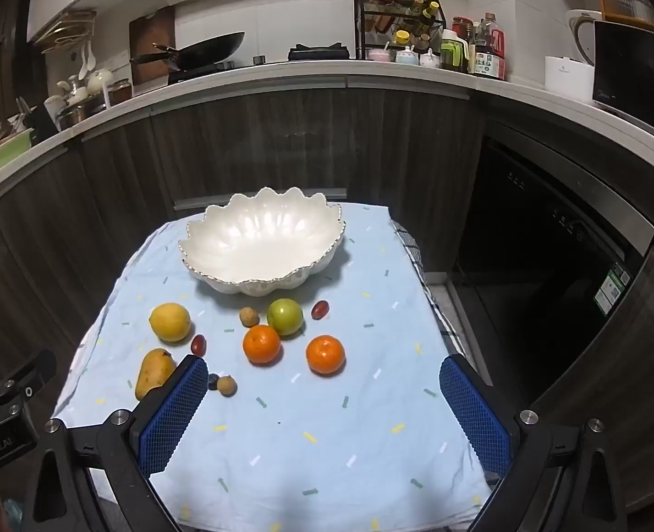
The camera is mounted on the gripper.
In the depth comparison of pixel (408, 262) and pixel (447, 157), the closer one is pixel (408, 262).
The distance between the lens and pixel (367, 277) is 44.2 centimeters.
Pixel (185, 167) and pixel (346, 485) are 88.8 centimeters apart.
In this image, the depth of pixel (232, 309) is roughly 40.0 centimeters.
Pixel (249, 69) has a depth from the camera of 57.8 centimeters.
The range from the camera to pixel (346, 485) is 20.9 centimeters.
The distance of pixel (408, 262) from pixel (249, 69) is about 61.1 centimeters.
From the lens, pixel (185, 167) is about 76.7 centimeters away.
